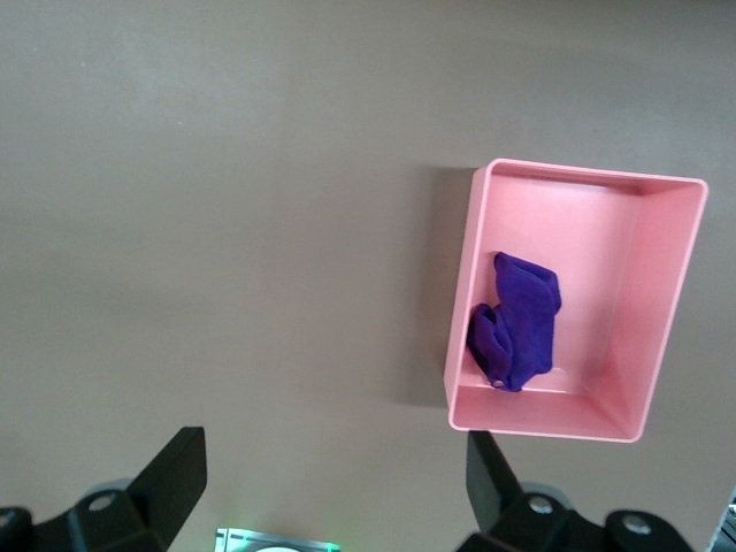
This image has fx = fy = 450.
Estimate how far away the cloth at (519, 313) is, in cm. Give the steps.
Actual size ≈ 17.6 cm
Edges: (495, 388), (536, 264)
Size in the image = √((536 − 495)² + (388 − 264)²) = 131 px
Distance = focal length × actual size ÷ size in the image = 450 × 17.6 ÷ 131 = 60.5 cm
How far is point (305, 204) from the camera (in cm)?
57.2
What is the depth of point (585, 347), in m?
0.62
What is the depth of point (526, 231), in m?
0.58
